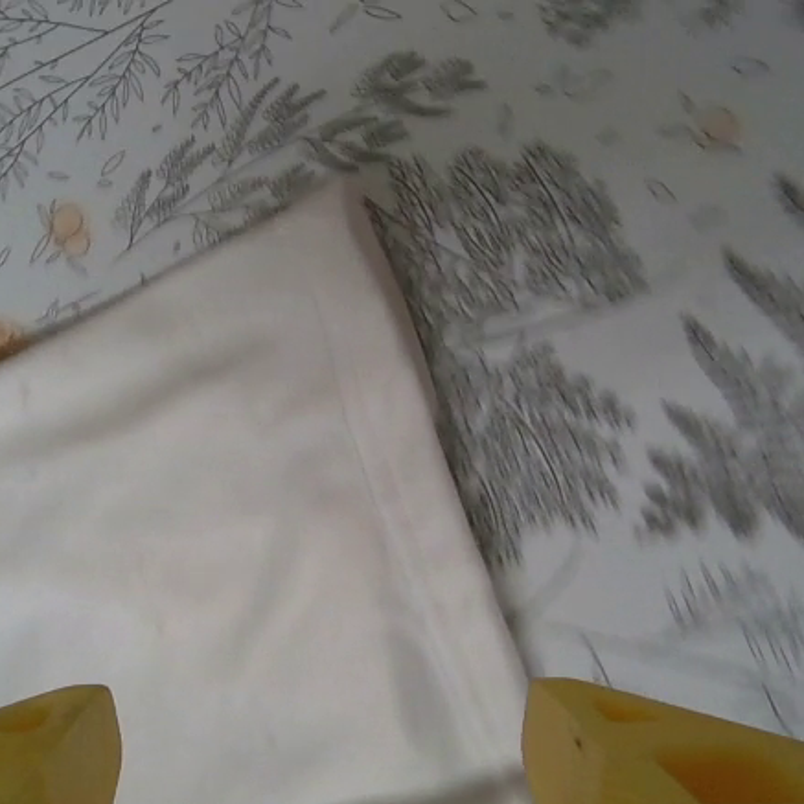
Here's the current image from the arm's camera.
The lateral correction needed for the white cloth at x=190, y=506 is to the left.
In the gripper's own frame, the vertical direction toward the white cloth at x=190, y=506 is down.
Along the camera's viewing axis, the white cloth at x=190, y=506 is 0.204 m out.
